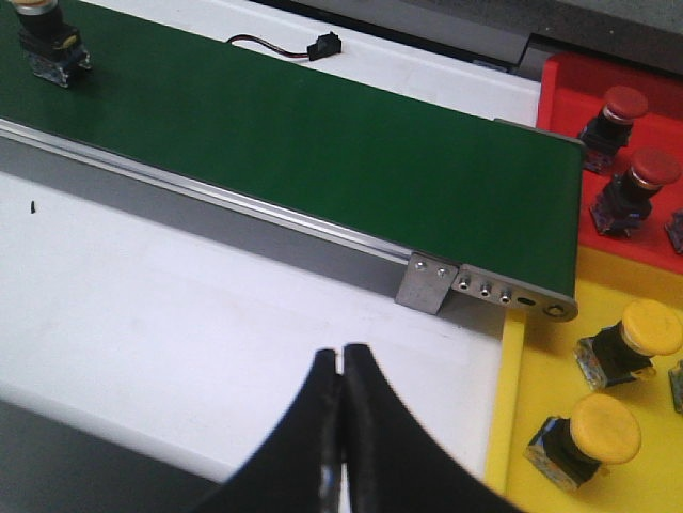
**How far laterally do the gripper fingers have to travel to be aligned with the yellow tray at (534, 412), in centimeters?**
Roughly 13.2 centimeters right.

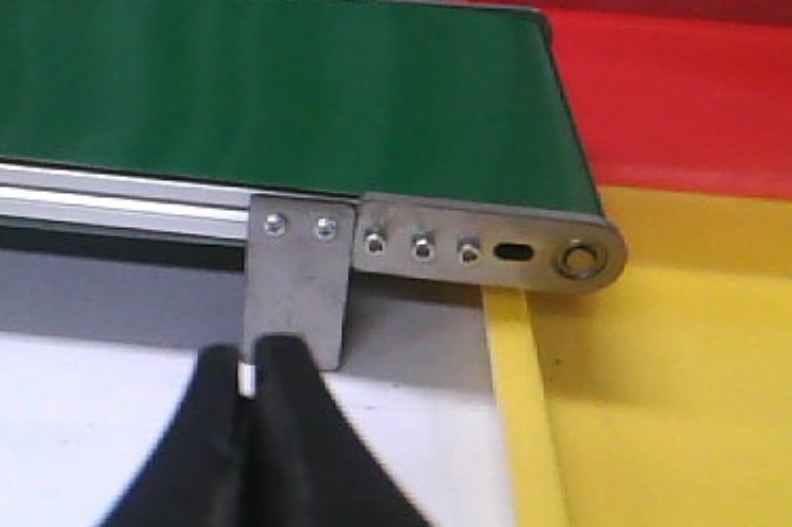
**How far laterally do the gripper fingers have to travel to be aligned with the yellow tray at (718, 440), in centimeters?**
Roughly 14.5 centimeters right.

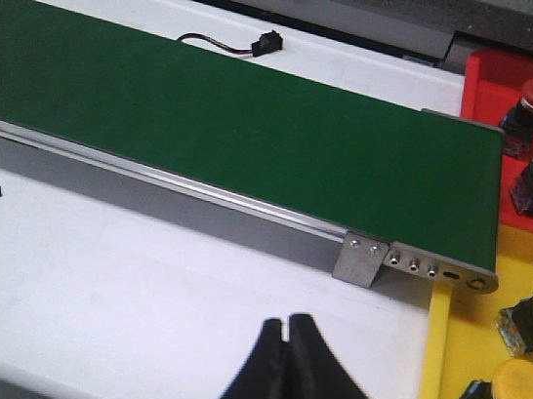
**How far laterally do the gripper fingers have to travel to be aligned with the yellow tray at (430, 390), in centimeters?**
Roughly 9.8 centimeters right.

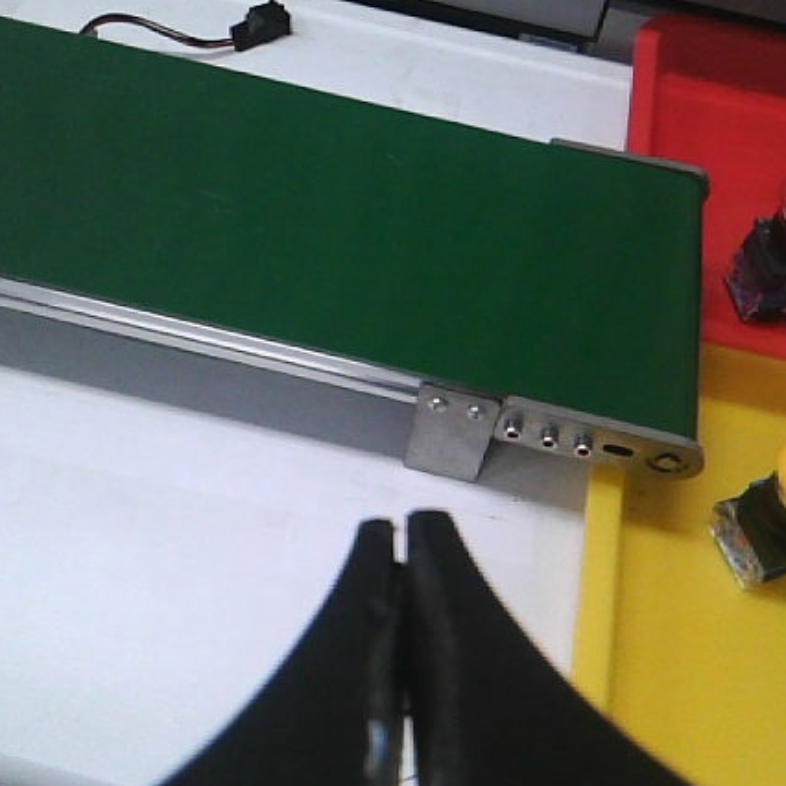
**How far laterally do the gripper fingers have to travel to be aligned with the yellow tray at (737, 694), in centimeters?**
Roughly 12.9 centimeters right.

